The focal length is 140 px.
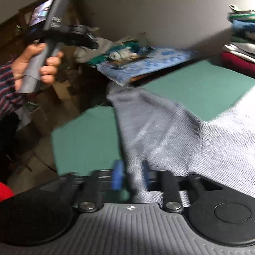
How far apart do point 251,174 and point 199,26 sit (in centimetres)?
75.7

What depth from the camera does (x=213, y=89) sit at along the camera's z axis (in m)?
0.319

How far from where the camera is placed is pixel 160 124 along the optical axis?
10.40 inches

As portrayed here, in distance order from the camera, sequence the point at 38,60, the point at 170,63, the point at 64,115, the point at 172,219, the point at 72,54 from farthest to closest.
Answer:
1. the point at 64,115
2. the point at 72,54
3. the point at 170,63
4. the point at 38,60
5. the point at 172,219

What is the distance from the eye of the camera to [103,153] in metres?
0.254

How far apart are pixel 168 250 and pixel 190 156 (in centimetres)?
17.6

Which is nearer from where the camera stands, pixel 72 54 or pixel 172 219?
pixel 172 219

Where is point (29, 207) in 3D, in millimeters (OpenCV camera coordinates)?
(-45, 36, 49)

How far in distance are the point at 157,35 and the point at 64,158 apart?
0.957 m

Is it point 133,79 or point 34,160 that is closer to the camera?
point 133,79

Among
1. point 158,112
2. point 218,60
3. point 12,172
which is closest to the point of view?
point 158,112

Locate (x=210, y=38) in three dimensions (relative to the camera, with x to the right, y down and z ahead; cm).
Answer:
(41.9, -45.3, 55.6)

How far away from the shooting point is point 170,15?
658 millimetres

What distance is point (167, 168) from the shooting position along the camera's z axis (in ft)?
0.625

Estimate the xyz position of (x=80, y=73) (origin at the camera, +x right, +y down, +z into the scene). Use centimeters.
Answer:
(-40.5, -46.6, 115.2)

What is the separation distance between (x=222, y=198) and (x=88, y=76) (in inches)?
51.22

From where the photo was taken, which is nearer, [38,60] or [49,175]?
[38,60]

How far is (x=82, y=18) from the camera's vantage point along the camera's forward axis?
1522mm

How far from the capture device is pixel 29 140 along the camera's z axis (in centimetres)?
173.1

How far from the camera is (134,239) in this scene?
0.131ft

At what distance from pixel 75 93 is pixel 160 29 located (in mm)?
938

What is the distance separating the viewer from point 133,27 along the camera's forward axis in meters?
0.978

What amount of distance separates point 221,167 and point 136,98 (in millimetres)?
254
